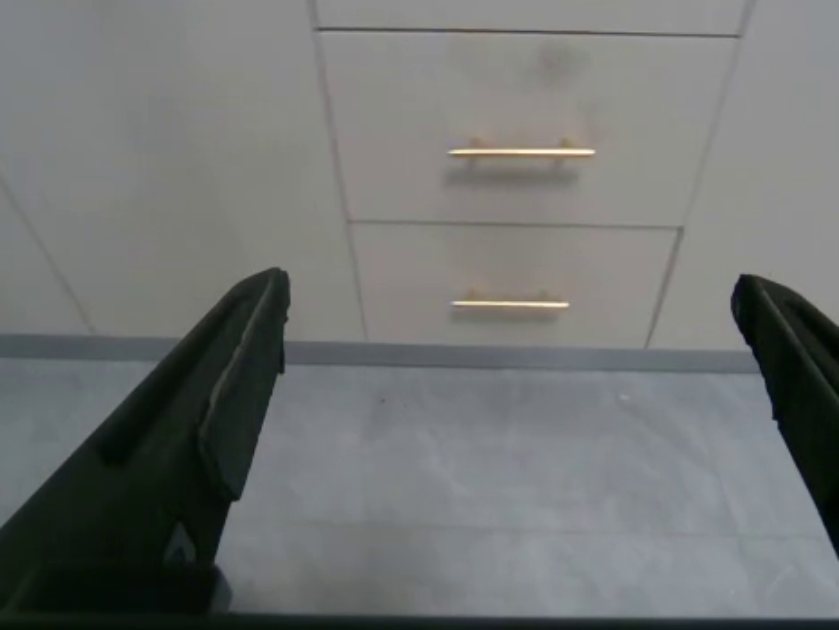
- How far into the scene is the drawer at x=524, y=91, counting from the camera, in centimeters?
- It's about 58.6cm away.
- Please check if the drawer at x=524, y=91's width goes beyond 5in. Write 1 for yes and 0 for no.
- 1
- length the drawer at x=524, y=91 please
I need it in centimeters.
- Around 39.1cm long.
